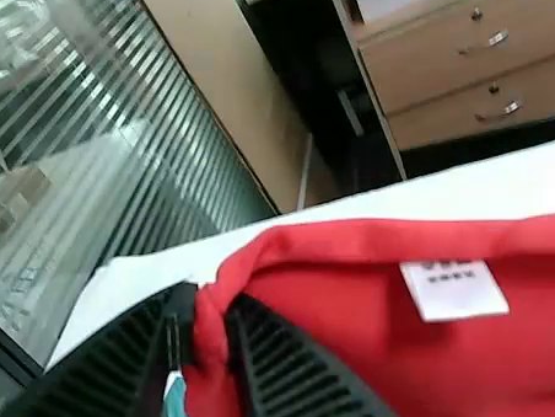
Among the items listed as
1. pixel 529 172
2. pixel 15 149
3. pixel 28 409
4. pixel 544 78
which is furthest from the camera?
pixel 544 78

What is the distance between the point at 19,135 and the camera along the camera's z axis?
789 millimetres

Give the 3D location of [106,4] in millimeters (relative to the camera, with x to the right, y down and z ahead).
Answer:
(-332, -396, 1056)

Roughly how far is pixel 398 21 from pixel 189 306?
1336 mm

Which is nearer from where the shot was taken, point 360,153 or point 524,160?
point 524,160

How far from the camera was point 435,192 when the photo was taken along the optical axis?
22.43 inches

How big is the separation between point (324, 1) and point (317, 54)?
18.0cm

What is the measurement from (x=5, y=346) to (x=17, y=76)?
40.9 cm

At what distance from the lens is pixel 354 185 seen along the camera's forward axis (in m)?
1.731

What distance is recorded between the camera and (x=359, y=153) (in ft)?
6.026

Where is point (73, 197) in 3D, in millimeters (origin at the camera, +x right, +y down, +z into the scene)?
(-321, -17, 854)

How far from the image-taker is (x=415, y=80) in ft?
4.696

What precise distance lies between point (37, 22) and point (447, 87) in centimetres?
98.2

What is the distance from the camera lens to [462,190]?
56.0 centimetres

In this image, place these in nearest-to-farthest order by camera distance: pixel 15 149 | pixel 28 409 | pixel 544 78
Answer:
1. pixel 28 409
2. pixel 15 149
3. pixel 544 78

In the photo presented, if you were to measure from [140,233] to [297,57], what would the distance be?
110.6 cm

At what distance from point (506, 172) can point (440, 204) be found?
0.224ft

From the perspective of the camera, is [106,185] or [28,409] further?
[106,185]

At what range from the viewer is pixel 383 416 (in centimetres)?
8.7

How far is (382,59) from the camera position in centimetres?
140.0

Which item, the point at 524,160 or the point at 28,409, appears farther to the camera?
the point at 524,160

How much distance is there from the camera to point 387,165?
1.746 meters

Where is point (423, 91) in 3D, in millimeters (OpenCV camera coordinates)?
(363, -293, 1448)
